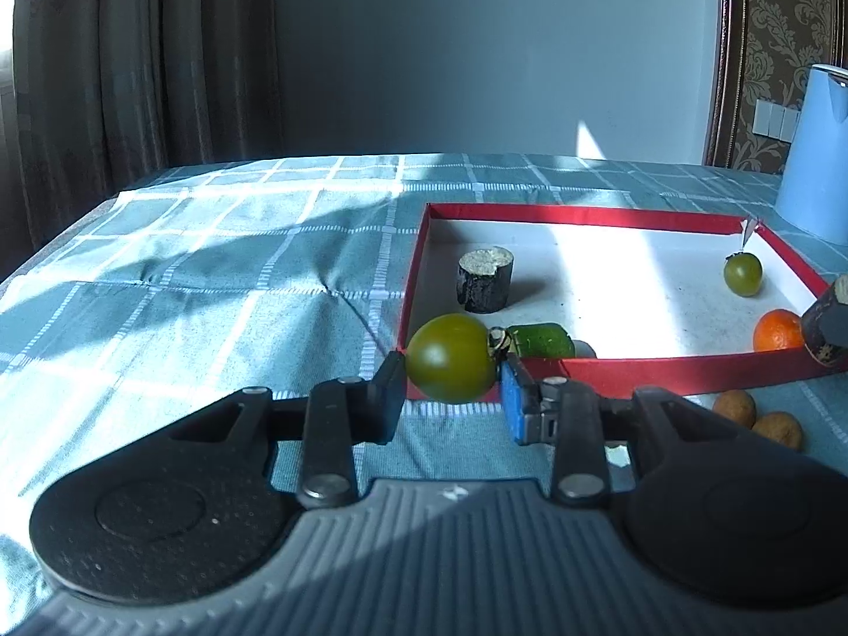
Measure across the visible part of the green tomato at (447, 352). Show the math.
Actual size ~ 3.1 cm
Opposite edges: (435, 317), (465, 402)
Apparent size = sqrt((465 - 435)**2 + (402 - 317)**2) = 90 px
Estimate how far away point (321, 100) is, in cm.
117.2
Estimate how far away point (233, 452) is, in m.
0.065
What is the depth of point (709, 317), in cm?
27.4
